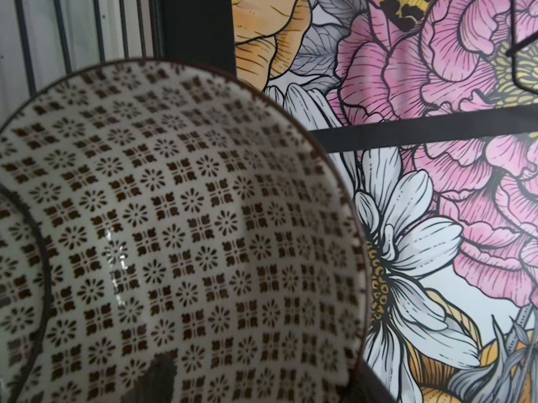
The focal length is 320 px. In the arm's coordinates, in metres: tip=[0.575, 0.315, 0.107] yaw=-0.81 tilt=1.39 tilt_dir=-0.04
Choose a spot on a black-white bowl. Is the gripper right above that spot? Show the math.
Black-white bowl: pixel (158, 234)
Where the gripper would land: (78, 363)
Gap right in the image: about 0.010 m
Gap up in the image: about 0.042 m
Image right, in the arm's axes = (cos(yaw), sin(yaw)) = (cos(-0.81), sin(-0.81)) = (0.689, -0.724)
Image up, in the arm's axes = (-sin(yaw), cos(yaw)) = (0.724, 0.689)
Move = gap right * image right + gap up * image up = 0.010 * (0.689, -0.724) + 0.042 * (0.724, 0.689) = (0.037, 0.022) m
Goal = tip + move = (0.575, 0.315) + (0.037, 0.022) = (0.612, 0.337) m
Length of the move = sqrt(0.037^2 + 0.022^2) = 0.043 m
Lined up (within 0.02 m)? 0.043 >= 0.02, so no
